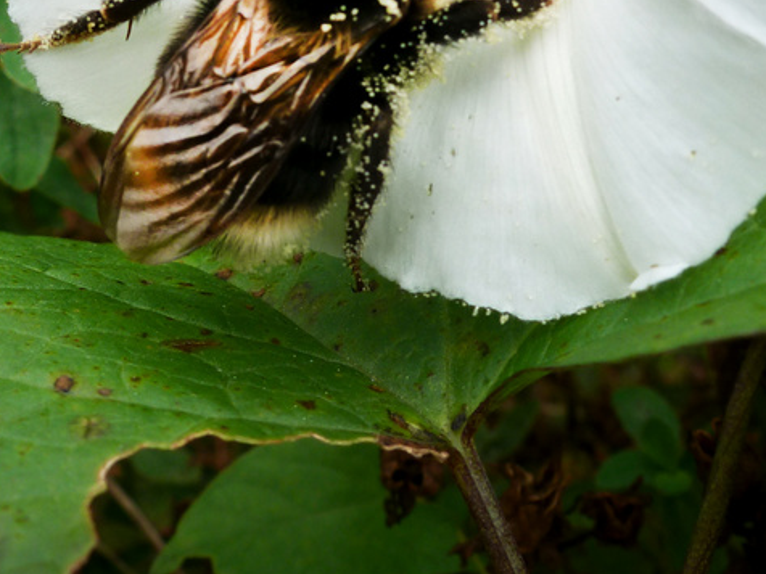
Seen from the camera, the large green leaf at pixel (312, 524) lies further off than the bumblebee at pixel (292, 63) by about 2 cm.
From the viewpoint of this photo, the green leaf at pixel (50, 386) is 9 cm away.
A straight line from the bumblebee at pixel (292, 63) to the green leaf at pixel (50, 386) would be 2 cm long.
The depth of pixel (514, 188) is 9 cm.
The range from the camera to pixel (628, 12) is 9 cm.
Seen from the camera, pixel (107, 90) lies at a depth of 10 cm.
